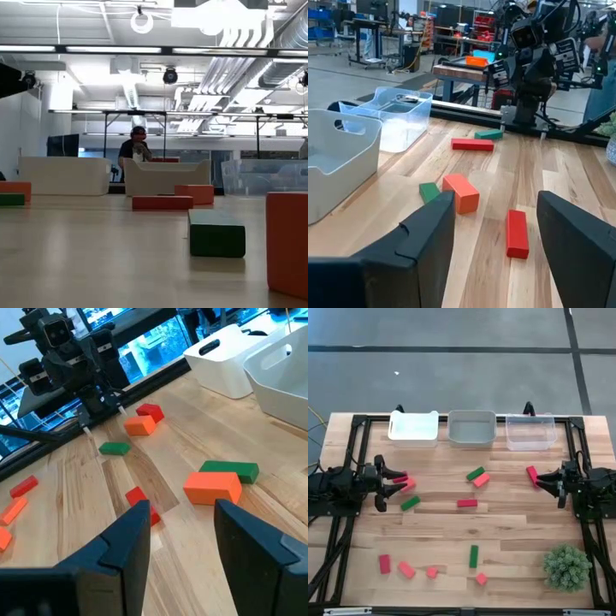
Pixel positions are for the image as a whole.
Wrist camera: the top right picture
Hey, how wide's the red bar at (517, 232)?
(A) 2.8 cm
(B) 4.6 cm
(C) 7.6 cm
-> (A)
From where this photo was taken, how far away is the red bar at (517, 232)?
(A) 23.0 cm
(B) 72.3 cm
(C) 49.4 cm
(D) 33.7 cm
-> (D)
